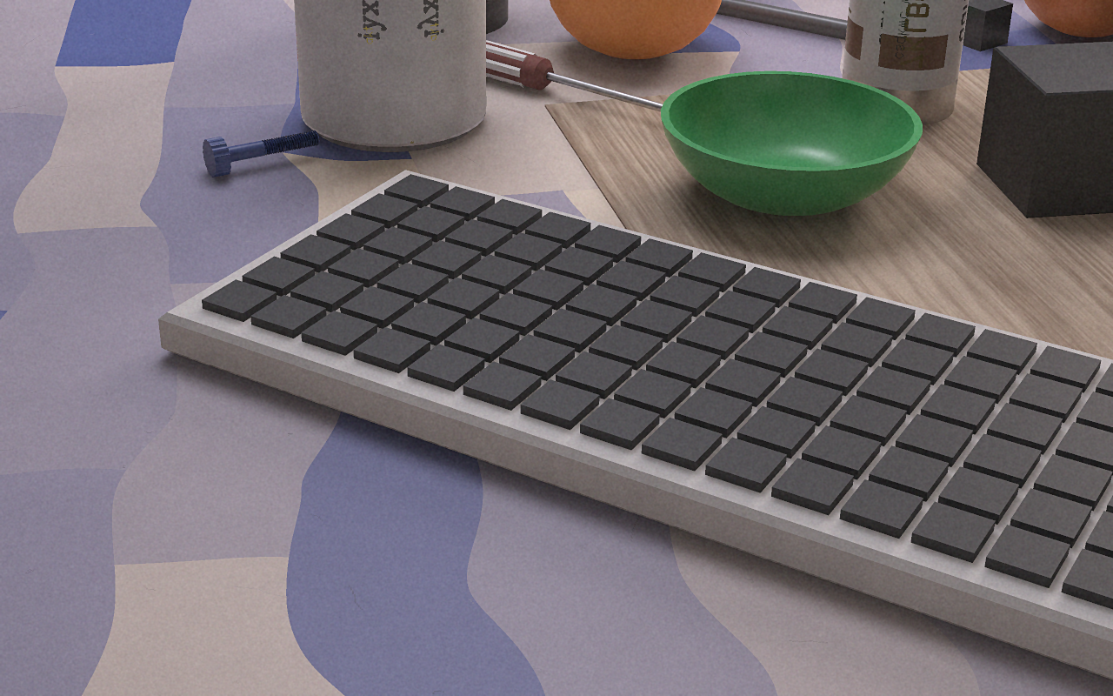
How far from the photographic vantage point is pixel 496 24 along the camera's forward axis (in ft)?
2.635

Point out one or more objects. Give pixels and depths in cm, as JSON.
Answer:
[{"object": "bowl", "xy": [789, 137], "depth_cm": 67.6}, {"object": "keyboard", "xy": [702, 398], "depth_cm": 49.1}]

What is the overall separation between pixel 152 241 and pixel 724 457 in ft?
0.800

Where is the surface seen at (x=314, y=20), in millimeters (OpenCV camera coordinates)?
(-91, -123, 663)

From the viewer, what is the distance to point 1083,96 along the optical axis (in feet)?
2.018

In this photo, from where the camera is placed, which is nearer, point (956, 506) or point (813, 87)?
point (956, 506)

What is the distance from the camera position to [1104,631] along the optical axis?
41.1 centimetres

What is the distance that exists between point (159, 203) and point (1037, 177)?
1.033ft

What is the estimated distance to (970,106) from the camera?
2.394 ft

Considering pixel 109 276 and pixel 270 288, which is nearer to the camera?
pixel 270 288

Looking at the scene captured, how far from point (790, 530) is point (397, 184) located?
0.746 feet

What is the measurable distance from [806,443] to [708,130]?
0.219 m

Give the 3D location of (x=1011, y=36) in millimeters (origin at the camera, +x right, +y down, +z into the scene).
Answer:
(208, -142, 807)

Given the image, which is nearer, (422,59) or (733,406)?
(733,406)

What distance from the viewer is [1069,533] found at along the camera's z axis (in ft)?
1.437

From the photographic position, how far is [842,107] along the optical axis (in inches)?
26.46

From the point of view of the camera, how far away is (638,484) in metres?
0.464

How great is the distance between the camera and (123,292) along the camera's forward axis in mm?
578
